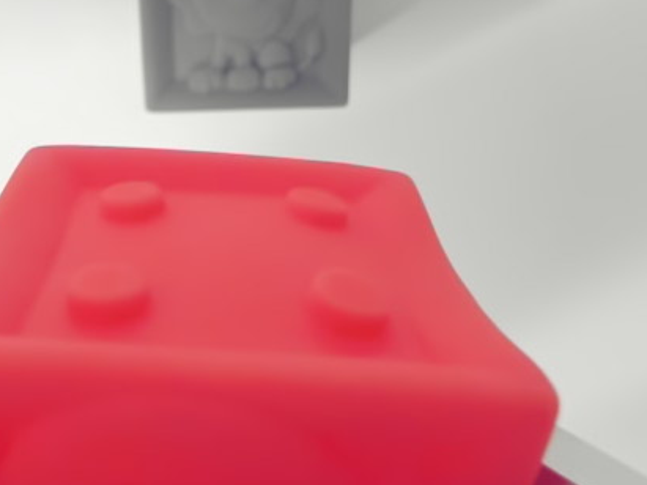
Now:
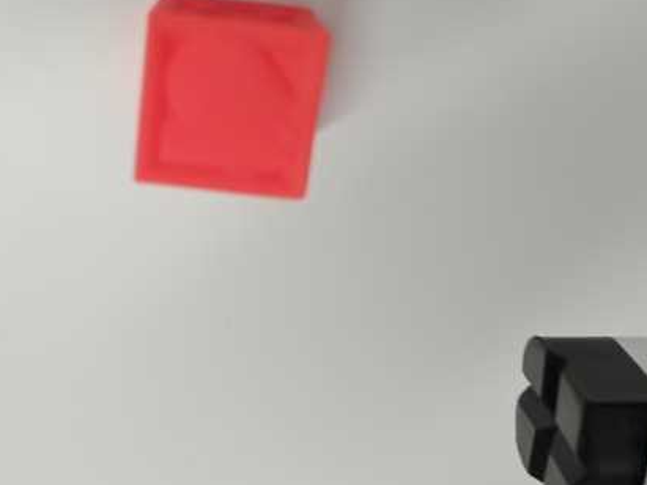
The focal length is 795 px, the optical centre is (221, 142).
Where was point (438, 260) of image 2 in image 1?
out of view
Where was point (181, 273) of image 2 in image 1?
out of view
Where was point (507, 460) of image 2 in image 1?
out of view
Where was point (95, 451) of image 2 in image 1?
out of view
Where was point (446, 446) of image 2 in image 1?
out of view
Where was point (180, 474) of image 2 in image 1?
out of view
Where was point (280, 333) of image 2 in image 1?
out of view
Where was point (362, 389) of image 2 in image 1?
out of view
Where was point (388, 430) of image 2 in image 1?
out of view
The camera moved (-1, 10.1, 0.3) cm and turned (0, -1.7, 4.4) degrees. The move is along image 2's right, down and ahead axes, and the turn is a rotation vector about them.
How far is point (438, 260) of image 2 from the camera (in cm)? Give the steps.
In image 1: out of view, so can't triangulate
Estimated depth ≈ 31.2 cm
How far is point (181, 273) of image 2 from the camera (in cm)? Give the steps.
In image 1: out of view, so can't triangulate
Estimated depth ≈ 31.4 cm
